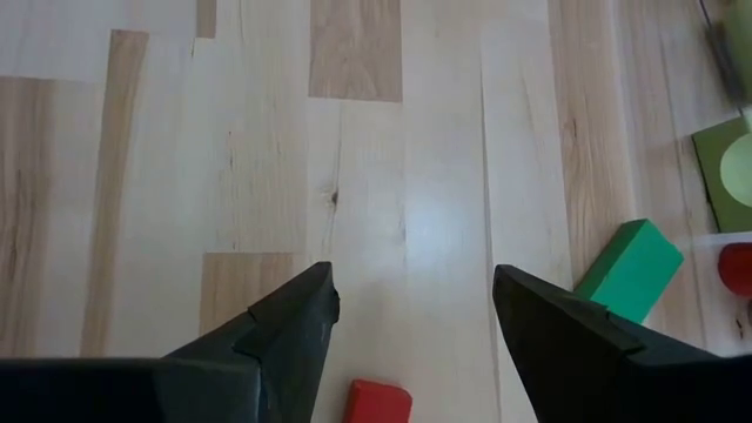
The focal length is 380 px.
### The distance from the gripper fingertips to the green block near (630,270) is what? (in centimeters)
Something like 13.3 centimeters.

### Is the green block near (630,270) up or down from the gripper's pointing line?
The gripper should go down.

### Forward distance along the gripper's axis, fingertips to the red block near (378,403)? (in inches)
0.8 inches or so.

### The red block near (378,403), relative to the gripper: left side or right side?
Confirmed: left.

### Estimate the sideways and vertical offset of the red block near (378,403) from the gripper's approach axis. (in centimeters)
It's 1.2 centimeters to the left and 6.9 centimeters down in the gripper's frame.

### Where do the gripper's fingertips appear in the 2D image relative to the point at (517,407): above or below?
The gripper's fingertips appear above the point at (517,407) in the 2D image.

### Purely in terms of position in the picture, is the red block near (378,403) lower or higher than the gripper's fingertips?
The red block near (378,403) is lower in the picture.

